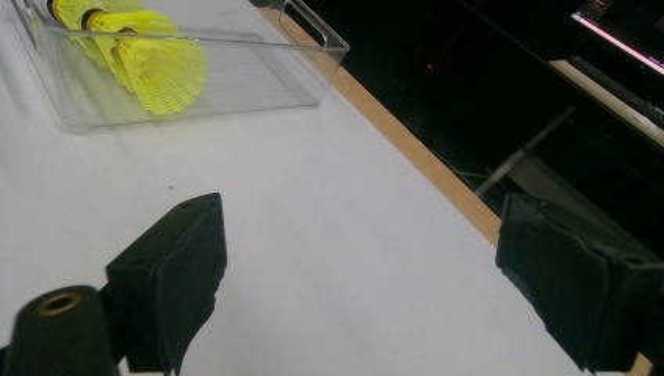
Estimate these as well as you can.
Prompt: what depth is point (367, 209) at
A) 20.1 centimetres B) 32.4 centimetres C) 52.4 centimetres
Response: B) 32.4 centimetres

Prompt: What is the depth value of point (595, 274)?
A) 2.2 centimetres B) 3.7 centimetres C) 6.5 centimetres
Response: C) 6.5 centimetres

Prompt: Checking: how far is point (381, 85) from my camera right now?
A) 222.3 centimetres B) 155.4 centimetres
Response: B) 155.4 centimetres

Prompt: Quick one: depth of point (443, 108)?
A) 234.1 centimetres B) 119.2 centimetres C) 167.1 centimetres
Response: C) 167.1 centimetres

Prompt: Which is closest to the camera between point (227, 133) and point (342, 300)?
A) point (227, 133) B) point (342, 300)
Response: B) point (342, 300)

